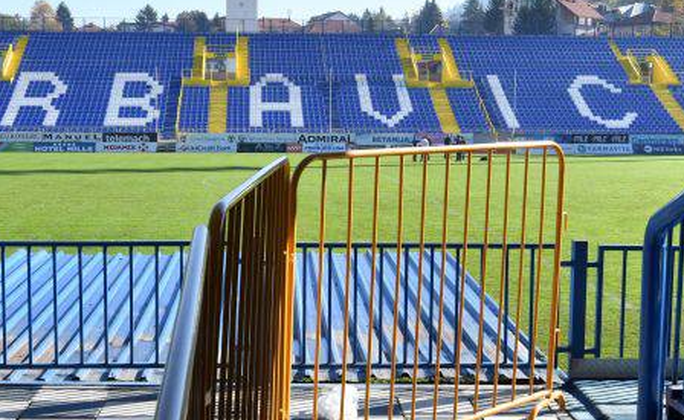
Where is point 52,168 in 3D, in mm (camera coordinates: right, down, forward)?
(-7865, -1124, 30985)

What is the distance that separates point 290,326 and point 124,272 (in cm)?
734

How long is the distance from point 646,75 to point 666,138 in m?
9.48

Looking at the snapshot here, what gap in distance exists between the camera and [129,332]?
8.04 metres

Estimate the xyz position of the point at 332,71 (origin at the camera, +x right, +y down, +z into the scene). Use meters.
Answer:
(-0.48, -6.23, 52.44)

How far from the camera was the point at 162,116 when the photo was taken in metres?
47.1

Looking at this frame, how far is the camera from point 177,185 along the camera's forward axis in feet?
82.6

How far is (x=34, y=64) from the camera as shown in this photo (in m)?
52.3

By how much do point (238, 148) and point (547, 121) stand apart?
43.0ft

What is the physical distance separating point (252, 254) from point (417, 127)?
43758mm

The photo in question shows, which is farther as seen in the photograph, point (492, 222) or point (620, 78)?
point (620, 78)

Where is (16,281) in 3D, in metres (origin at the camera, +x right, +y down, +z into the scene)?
(-3.17, 0.69, 10.98)

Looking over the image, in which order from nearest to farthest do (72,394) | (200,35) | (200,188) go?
(72,394) < (200,188) < (200,35)

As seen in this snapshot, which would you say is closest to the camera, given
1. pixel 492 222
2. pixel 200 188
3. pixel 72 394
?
pixel 72 394

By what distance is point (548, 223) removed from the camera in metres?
17.2

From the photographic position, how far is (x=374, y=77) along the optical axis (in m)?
52.2

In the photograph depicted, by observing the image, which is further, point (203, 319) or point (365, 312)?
point (365, 312)

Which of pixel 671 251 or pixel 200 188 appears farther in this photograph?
pixel 200 188

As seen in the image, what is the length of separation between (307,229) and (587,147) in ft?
97.7

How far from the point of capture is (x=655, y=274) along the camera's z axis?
19.3 feet

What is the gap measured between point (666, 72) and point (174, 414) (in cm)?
5378

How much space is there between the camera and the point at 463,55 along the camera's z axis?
54.7 meters

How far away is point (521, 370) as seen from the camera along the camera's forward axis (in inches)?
301
